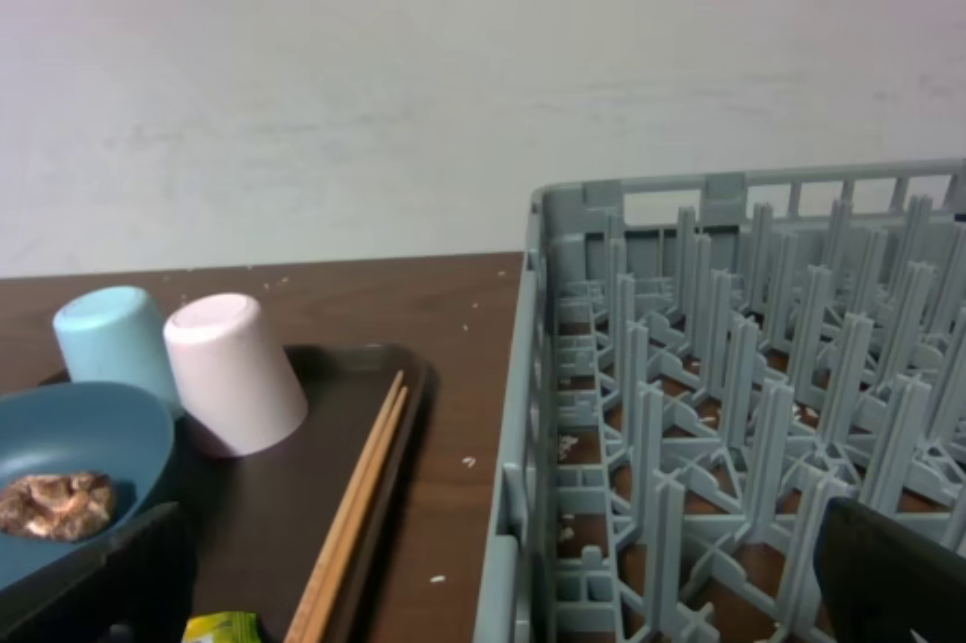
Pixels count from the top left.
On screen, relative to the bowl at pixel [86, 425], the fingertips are lower.
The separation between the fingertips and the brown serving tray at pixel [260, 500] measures 291 millimeters.
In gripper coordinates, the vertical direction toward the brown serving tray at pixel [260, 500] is down.
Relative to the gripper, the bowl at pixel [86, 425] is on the left.
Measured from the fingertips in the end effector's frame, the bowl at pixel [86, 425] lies 261 millimeters left, 134 millimeters down and 238 millimeters forward.
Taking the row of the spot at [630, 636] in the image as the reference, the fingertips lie above it.
